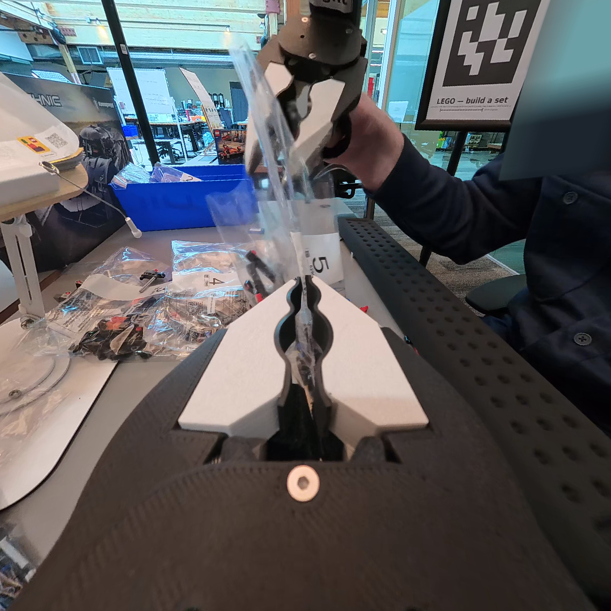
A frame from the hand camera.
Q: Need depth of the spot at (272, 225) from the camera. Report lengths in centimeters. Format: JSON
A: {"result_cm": 16.9}
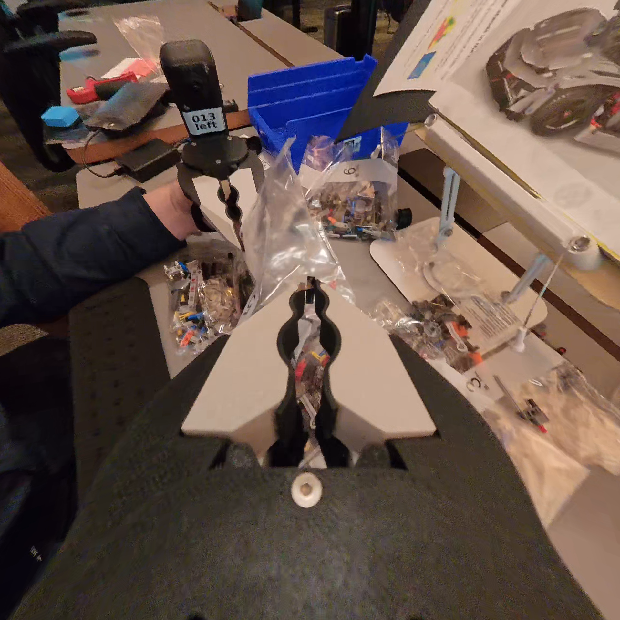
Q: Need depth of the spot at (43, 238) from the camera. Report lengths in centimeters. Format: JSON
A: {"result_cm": 32.2}
